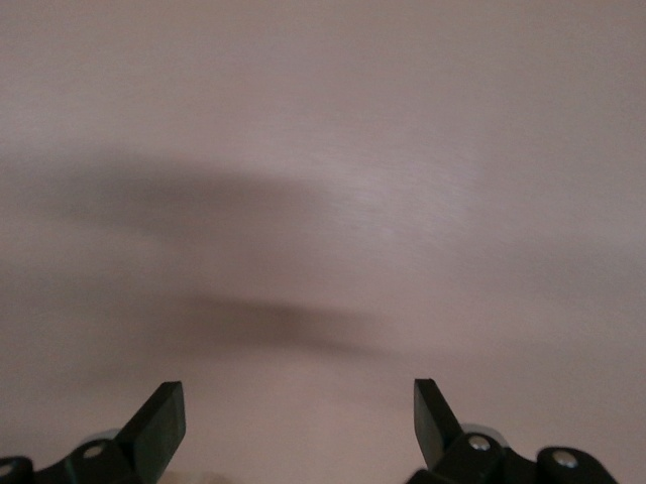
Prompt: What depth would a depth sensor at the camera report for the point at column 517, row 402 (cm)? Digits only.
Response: 25

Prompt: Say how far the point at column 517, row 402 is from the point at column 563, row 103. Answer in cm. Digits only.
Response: 19

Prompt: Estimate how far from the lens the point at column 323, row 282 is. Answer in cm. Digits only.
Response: 23

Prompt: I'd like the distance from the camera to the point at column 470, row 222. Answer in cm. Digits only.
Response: 23

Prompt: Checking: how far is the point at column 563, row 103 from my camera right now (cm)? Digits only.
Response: 22

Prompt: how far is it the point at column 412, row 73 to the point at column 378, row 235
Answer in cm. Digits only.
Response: 9

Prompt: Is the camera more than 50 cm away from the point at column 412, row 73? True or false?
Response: False

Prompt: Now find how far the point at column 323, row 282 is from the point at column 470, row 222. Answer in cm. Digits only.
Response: 9

